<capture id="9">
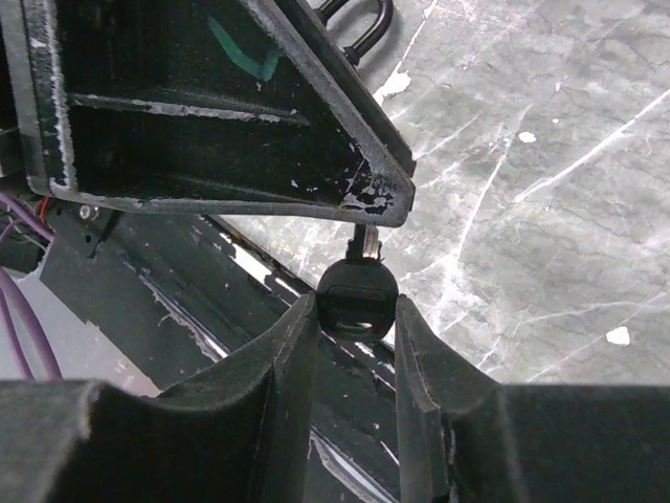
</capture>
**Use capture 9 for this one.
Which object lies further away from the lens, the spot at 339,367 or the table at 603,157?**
The spot at 339,367.

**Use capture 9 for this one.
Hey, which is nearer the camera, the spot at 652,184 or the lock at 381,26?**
The spot at 652,184.

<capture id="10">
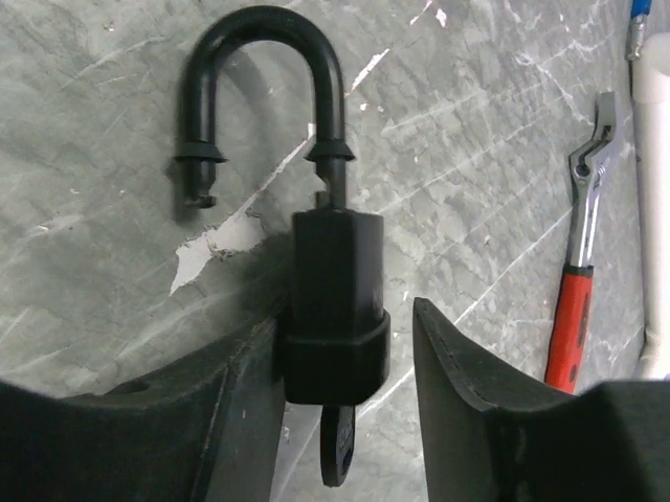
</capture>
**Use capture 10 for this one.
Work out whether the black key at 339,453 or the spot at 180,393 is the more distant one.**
The black key at 339,453.

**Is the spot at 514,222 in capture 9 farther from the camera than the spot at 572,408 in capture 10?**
Yes.

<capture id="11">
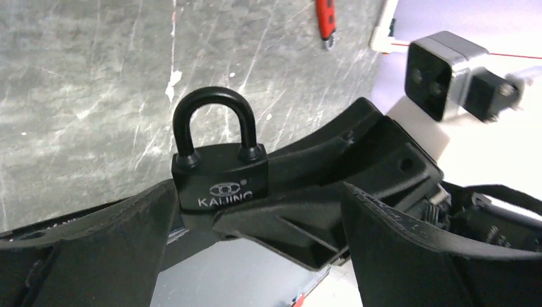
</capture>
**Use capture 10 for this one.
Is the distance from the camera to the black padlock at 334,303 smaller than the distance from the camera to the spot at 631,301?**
Yes.

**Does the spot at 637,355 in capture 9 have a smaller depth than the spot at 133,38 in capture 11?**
Yes.

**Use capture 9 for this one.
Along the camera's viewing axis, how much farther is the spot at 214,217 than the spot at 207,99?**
Around 8.1 inches.

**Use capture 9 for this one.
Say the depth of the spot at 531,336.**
Around 8.6 inches.

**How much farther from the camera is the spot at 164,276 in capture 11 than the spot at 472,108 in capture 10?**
6.4 inches.

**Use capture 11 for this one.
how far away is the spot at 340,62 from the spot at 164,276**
Around 19.1 inches.

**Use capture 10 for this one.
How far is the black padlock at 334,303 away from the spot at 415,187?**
Around 3.6 inches.

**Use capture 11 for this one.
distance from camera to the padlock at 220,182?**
Around 5.8 inches.

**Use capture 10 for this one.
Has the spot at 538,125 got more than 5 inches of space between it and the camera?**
Yes.

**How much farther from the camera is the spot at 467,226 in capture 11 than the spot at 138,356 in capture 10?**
2.4 inches.

